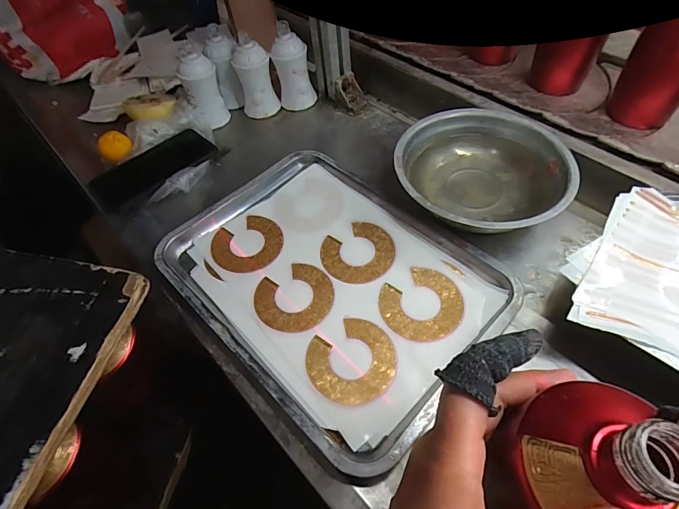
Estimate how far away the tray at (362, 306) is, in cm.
42.2
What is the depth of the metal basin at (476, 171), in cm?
46.2
